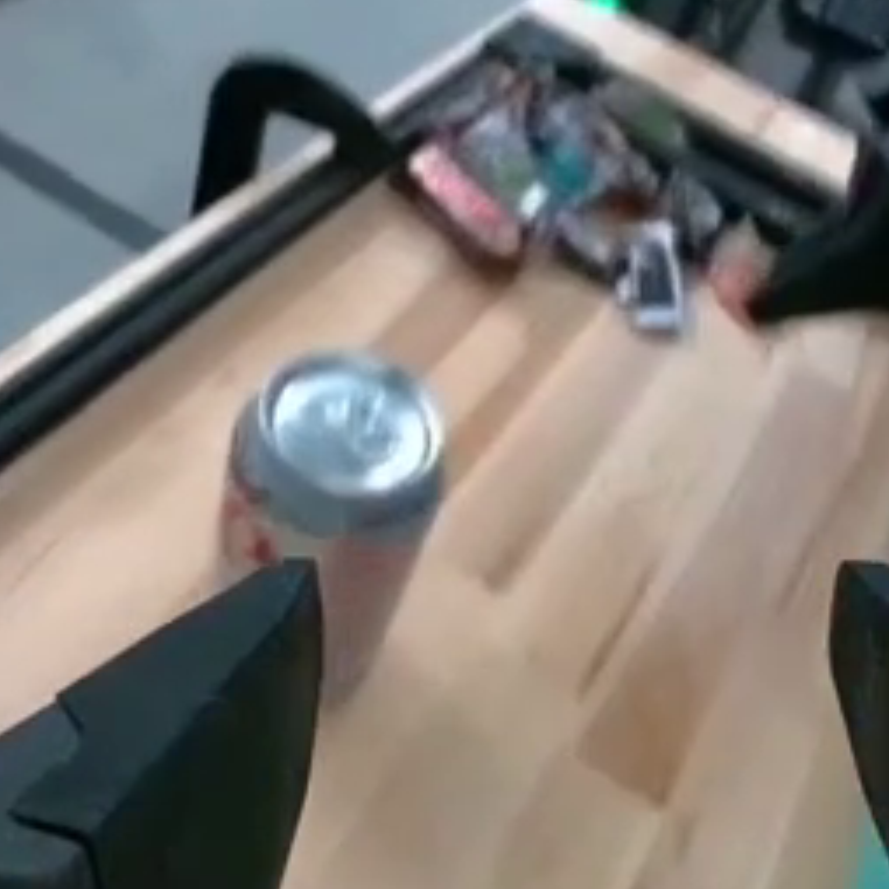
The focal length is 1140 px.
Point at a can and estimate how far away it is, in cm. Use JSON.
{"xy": [334, 481], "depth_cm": 31.5}
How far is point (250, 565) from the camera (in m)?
0.338
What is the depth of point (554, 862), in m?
0.388
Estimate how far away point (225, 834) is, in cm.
7.6
